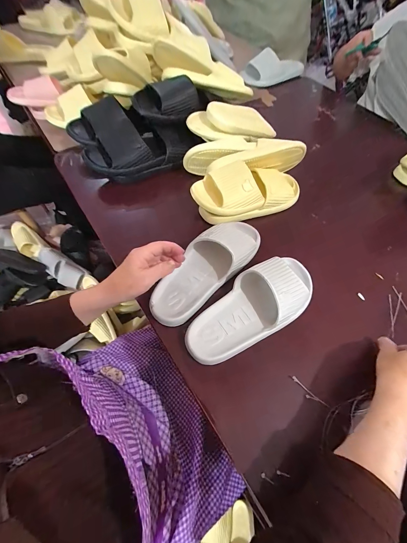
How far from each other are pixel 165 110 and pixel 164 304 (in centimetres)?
47.4

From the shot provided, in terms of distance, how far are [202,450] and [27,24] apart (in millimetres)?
1689

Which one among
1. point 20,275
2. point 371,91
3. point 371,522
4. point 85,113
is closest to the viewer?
point 371,522

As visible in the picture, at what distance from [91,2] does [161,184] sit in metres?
0.545

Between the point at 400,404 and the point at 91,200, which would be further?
the point at 91,200

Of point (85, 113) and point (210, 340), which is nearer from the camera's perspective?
point (210, 340)

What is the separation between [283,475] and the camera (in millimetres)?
312

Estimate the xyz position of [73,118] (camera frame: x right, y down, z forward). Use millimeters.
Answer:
(-336, -394, 617)

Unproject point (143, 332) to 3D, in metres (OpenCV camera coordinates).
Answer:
(-0.160, 0.161, 0.635)

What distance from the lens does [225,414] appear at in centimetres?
36.8

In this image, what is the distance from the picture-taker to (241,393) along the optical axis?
1.255 ft

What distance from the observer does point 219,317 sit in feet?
1.329

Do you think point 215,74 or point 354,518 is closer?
point 354,518

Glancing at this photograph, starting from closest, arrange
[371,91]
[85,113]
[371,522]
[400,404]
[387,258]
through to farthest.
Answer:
[371,522], [400,404], [387,258], [85,113], [371,91]

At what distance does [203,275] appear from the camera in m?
0.447

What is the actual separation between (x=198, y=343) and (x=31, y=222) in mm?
1181

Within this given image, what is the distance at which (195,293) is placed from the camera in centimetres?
43.1

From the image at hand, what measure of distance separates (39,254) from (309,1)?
1.865m

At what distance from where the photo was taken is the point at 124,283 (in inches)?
13.56

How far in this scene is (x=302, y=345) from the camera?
0.419 metres

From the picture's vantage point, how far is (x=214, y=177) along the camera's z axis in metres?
0.504

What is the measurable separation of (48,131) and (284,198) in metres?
0.709

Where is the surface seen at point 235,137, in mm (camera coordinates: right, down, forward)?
(76, -320, 571)
